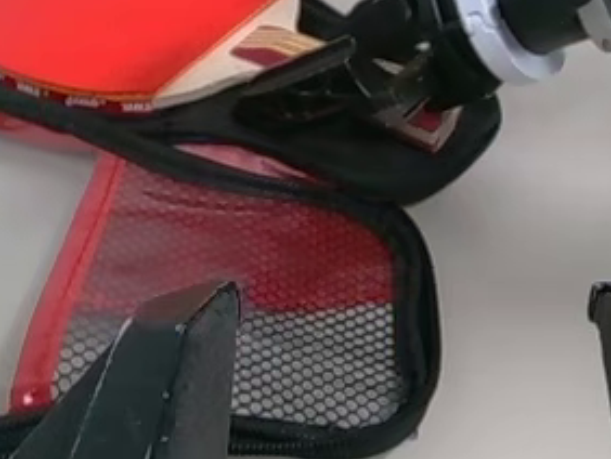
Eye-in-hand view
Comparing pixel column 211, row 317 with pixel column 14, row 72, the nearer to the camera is pixel column 211, row 317.
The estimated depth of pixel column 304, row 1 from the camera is 42.7 cm.
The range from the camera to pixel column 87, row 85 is 34.4 cm.
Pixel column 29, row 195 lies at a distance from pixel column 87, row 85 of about 5.3 cm.
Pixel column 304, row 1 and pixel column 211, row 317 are 36.1 cm apart.
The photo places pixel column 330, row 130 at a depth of 33.1 cm.
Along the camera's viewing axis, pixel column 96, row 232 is 29.4 cm out.
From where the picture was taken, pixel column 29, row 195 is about 32.0 cm away.
